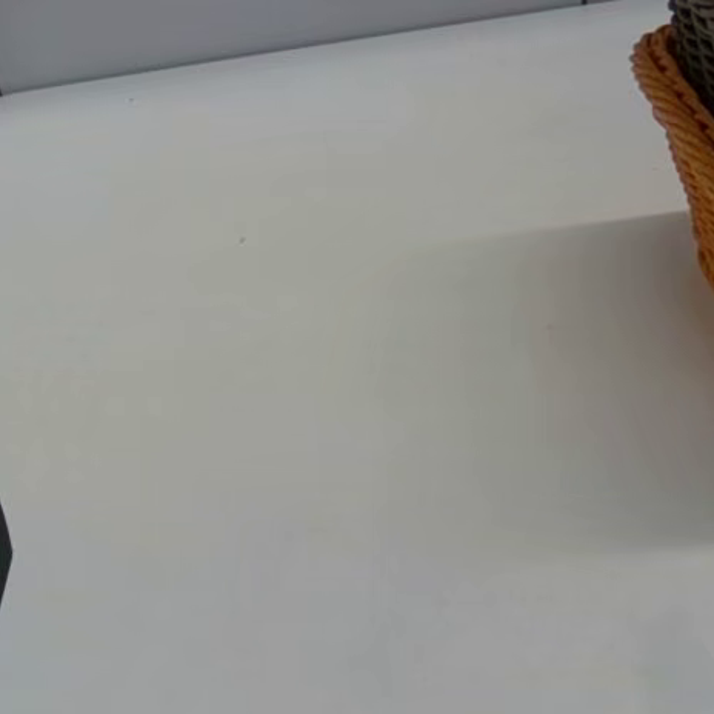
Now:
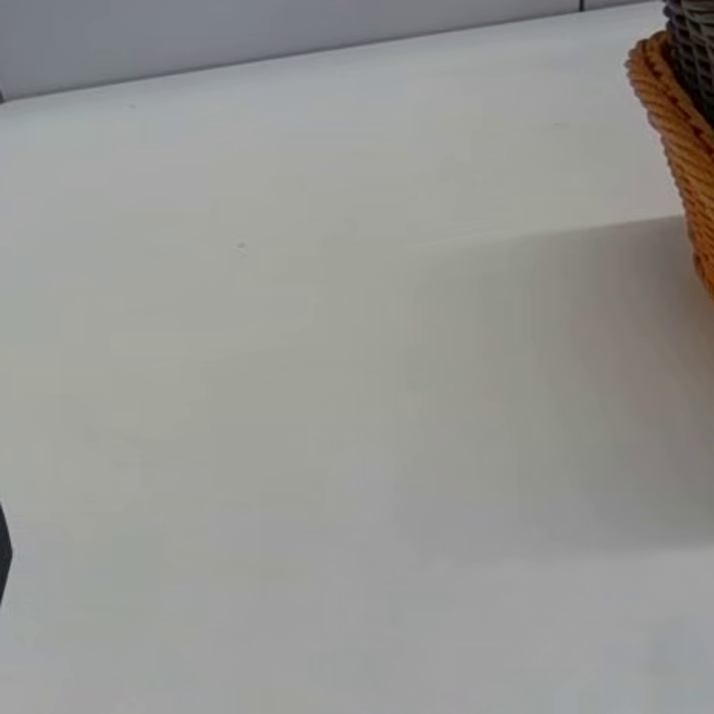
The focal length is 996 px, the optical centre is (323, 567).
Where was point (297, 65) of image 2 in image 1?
[298, 58]
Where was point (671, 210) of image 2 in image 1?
[676, 205]
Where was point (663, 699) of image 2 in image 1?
[667, 701]
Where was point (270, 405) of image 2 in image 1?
[269, 402]
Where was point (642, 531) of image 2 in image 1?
[645, 531]
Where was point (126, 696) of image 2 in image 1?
[124, 697]
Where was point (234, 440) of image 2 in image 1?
[233, 438]
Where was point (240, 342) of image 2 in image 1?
[240, 338]
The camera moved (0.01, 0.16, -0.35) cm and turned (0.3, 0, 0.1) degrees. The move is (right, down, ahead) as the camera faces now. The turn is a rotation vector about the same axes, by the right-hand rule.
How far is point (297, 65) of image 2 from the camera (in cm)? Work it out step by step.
Same point in image 1: (298, 58)
Lens distortion: small
With the camera's turn undone = (298, 58) rotated by (-0.3, 0, -0.1) degrees = (297, 65)
Shift in x = 297 − 297 = 0 px, too small to triangulate
Estimated depth ≈ 64.7 cm
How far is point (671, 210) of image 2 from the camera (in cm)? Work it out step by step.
Same point in image 1: (676, 205)
Lens distortion: small
With the camera's turn undone = (676, 205) rotated by (-0.3, 0, -0.1) degrees = (675, 210)
Shift in x = 675 − 671 = 4 px, too small to triangulate
Estimated depth ≈ 48.4 cm
